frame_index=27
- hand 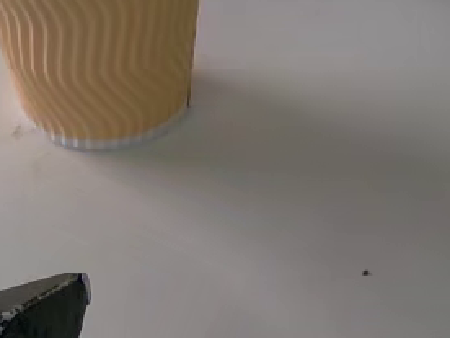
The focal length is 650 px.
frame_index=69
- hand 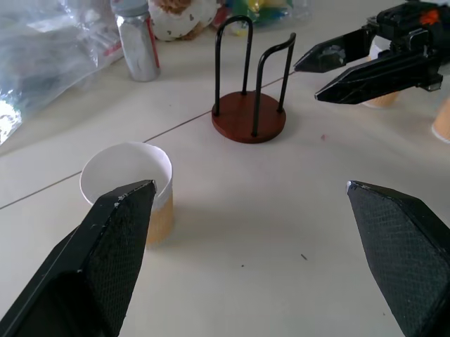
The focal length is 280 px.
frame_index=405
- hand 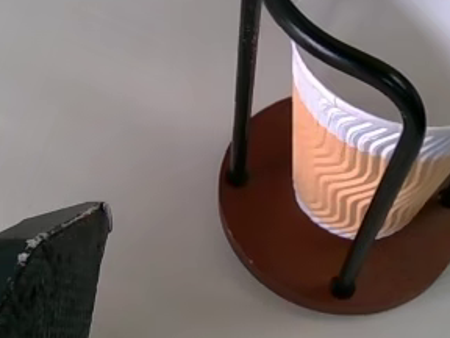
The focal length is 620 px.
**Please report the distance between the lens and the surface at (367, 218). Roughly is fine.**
19 centimeters

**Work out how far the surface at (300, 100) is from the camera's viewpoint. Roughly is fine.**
19 centimeters

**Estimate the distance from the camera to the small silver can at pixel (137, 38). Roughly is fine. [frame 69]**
38 centimeters

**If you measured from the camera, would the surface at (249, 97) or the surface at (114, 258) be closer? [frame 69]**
The surface at (114, 258)

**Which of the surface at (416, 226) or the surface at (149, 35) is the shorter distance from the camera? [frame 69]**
The surface at (416, 226)

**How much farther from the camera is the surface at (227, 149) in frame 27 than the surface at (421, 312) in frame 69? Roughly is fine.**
14 centimeters

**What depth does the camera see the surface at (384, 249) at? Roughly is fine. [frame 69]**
8 centimeters

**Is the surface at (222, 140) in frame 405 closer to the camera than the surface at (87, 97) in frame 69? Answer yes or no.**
Yes

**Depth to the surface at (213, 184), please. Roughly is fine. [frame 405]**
26 centimeters

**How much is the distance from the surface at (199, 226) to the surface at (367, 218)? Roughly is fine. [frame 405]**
9 centimeters

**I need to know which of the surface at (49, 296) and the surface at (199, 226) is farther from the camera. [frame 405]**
The surface at (199, 226)

